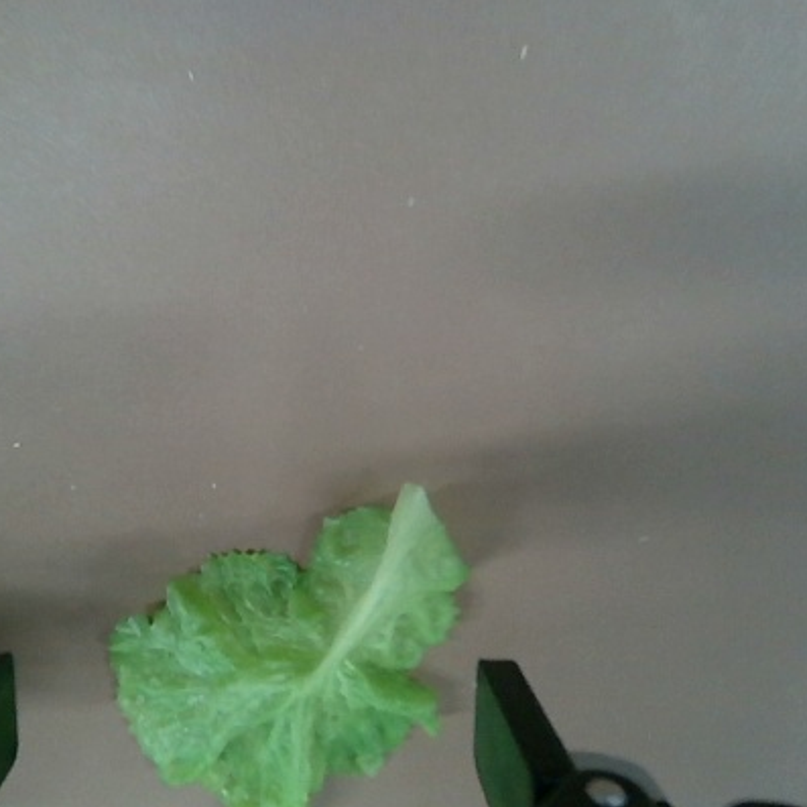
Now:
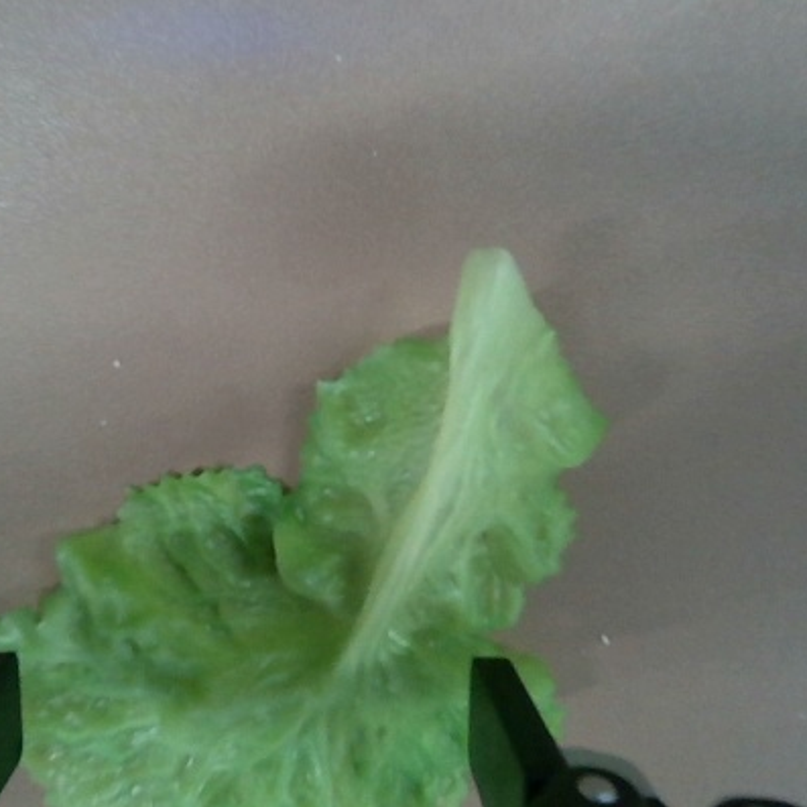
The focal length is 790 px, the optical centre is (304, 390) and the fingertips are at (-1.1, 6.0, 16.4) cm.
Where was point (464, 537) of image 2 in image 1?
[390, 616]
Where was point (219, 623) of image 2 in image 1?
[250, 640]
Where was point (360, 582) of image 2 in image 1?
[332, 630]
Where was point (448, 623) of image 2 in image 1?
[379, 660]
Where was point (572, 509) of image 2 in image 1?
[455, 607]
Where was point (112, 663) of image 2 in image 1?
[187, 653]
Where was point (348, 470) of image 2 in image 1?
[334, 569]
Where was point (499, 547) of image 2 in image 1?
[410, 623]
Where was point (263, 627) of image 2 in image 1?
[274, 645]
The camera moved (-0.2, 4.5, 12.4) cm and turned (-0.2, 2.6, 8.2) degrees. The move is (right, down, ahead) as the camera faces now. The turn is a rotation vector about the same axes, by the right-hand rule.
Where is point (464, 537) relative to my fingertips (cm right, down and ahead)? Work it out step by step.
In image 1: (390, 616)
Lens distortion: small
Corrected for the turn = (390, 616) rotated by (0.2, -2.6, -8.2) degrees = (385, 600)
Parallax in x = 385 − 464 = -79 px
Pixels from centre = 385 − 304 = 81 px
Depth = (focal length × move right − pixels from centre × move ahead) ÷ parallax = (790 × (-0.2) − 81 × 12.4) ÷ (-79) = (-158 − 1004.4) ÷ (-79) = -1162.4 ÷ (-79) = 14.7 cm
Right of the camera = (x − centre x) × depth ÷ focal length = (464 − 304) × 14.7 ÷ 790 = 3.0 cm
Down from the camera = (y − centre y) × depth ÷ focal length = (537 − 390) × 14.7 ÷ 790 = 2.7 cm
From the fingertips = (right, down, depth) − fingertips = (3.0, 2.7, 14.7) − (-1.1, 6.0, 16.4) = (4.1, -3.3, -1.7) cm
Between the fingers? no
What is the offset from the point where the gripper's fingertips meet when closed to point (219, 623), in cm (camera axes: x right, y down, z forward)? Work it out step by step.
In image 1: (250, 640)
Lens distortion: small
Corrected for the turn = (250, 640) rotated by (0.2, -2.6, -8.2) degrees = (250, 645)
Parallax in x = 250 − 219 = 31 px
Pixels from centre = 250 − 304 = -54 px
Depth = (focal length × move right − pixels from centre × move ahead) ÷ parallax = (790 × (-0.2) − (-54) × 12.4) ÷ 31 = (-158 − (-669.6)) ÷ 31 = 511.6 ÷ 31 = 16.5 cm
Right of the camera = (x − centre x) × depth ÷ focal length = (219 − 304) × 16.5 ÷ 790 = -1.8 cm
Down from the camera = (y − centre y) × depth ÷ focal length = (623 − 390) × 16.5 ÷ 790 = 4.9 cm
From the fingertips = (right, down, depth) − fingertips = (-1.8, 4.9, 16.5) − (-1.1, 6.0, 16.4) = (-0.7, -1.1, 0.1) cm
Between the fingers? maybe
